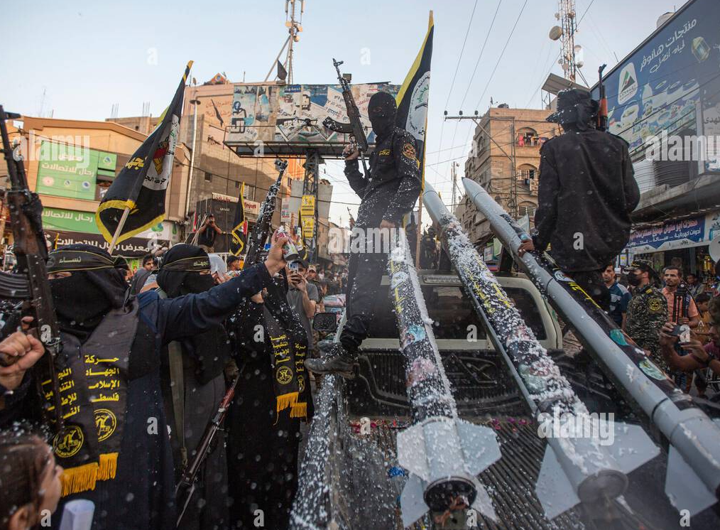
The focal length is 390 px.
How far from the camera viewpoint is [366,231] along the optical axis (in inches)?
139

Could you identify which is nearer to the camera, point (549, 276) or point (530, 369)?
point (530, 369)

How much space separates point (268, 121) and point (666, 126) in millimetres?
15532

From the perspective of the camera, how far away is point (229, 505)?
2552 mm

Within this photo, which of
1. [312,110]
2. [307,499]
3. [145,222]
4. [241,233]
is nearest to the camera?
[307,499]

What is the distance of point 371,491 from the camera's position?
78.8 inches

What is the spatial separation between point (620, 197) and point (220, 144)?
27994mm

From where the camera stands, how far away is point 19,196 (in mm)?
1507

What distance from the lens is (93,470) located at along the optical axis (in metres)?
1.53

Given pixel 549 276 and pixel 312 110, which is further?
pixel 312 110

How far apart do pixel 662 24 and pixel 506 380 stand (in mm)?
12432

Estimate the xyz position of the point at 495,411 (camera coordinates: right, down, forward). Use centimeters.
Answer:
(108, 117, 307)

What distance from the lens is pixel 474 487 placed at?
4.60 ft

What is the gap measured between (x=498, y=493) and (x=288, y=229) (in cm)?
193

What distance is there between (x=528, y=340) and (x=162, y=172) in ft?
9.27

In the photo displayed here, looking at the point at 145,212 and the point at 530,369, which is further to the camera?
the point at 145,212

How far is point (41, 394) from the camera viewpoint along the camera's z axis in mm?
1470

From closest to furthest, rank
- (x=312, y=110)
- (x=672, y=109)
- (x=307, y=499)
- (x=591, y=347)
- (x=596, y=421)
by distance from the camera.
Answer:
(x=307, y=499)
(x=596, y=421)
(x=591, y=347)
(x=672, y=109)
(x=312, y=110)

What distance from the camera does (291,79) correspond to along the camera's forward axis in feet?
101

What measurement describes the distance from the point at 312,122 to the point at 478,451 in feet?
61.8

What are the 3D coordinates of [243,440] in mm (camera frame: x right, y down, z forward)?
(-799, 1215, 2693)

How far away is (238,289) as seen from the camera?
204cm

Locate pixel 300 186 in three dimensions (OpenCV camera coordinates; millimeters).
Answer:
(-2879, -3788, 19142)
